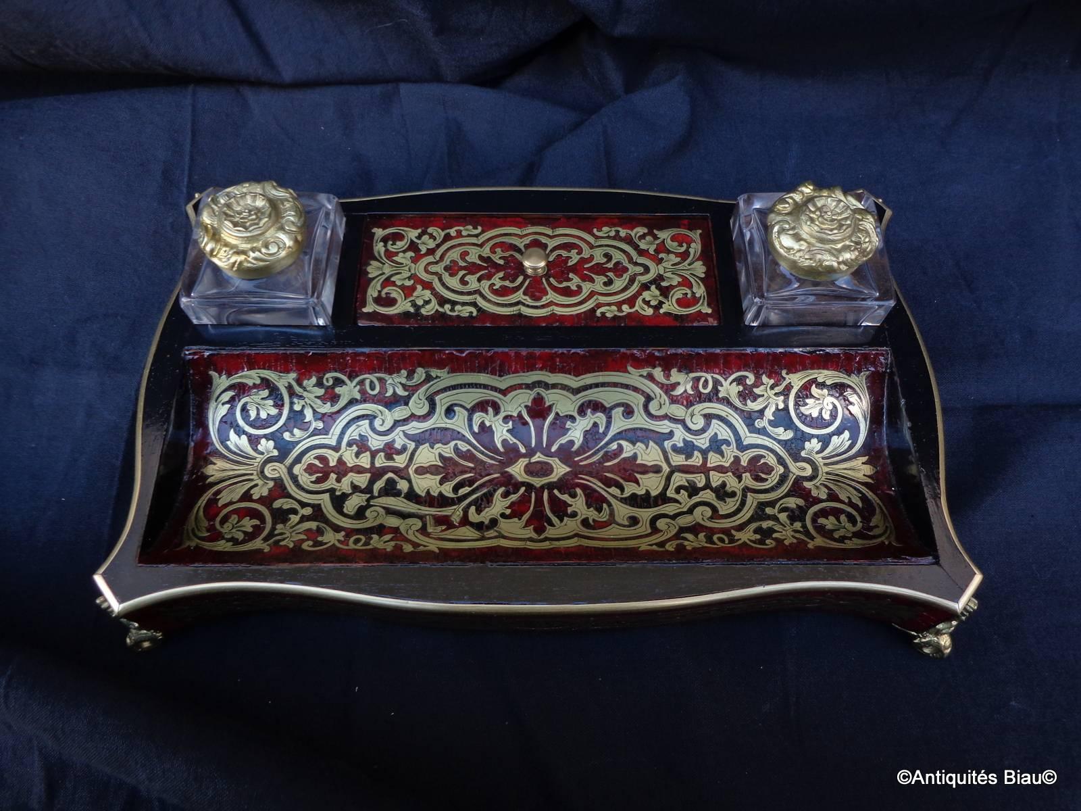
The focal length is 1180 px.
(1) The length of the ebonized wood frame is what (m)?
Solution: 0.328 m
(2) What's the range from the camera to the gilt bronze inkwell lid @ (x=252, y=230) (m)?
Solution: 0.499 m
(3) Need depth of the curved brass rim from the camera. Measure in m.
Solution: 0.460 m
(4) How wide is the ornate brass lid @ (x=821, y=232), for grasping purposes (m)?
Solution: 0.049 m
